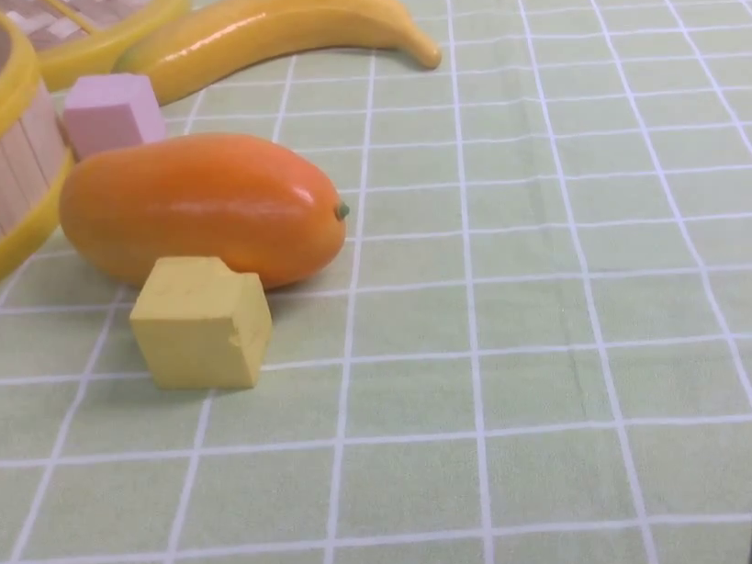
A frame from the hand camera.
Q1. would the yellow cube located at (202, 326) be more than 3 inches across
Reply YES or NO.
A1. NO.

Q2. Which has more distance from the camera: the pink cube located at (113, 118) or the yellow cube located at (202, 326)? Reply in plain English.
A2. The pink cube.

